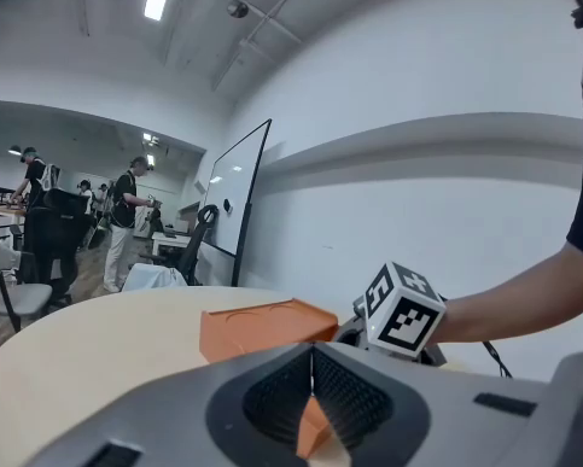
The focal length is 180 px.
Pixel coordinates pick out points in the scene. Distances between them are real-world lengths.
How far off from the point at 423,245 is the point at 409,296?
1.906 feet

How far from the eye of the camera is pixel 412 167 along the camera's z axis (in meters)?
0.661

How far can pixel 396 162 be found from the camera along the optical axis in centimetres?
72.1

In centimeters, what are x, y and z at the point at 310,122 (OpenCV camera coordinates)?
(10.2, -66.3, 100.7)

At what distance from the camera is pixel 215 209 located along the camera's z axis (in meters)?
1.508

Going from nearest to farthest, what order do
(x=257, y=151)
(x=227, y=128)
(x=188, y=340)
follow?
(x=188, y=340) → (x=257, y=151) → (x=227, y=128)

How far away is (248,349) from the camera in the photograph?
0.221m

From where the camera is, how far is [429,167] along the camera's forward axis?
1.978 feet

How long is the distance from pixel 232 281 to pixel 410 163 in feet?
3.577

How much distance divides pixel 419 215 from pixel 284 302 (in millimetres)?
593

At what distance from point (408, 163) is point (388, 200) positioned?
191 millimetres

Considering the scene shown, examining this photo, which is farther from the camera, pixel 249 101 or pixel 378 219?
pixel 249 101

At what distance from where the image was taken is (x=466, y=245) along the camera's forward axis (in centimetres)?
45.1

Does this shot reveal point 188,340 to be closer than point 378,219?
Yes

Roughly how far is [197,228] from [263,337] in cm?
144.6

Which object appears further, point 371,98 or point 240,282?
point 240,282

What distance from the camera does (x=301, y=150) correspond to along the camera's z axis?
3.315 feet

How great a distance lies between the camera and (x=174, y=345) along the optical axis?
0.288m

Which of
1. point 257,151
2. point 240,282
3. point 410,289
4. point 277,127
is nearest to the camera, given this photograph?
point 410,289

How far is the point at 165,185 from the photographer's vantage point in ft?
16.262

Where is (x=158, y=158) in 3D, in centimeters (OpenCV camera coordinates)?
(-394.9, -228.8, 475.2)

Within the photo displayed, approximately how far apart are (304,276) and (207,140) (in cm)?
280.7

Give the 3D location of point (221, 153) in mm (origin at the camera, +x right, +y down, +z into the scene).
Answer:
(-1033, -1179, 2561)
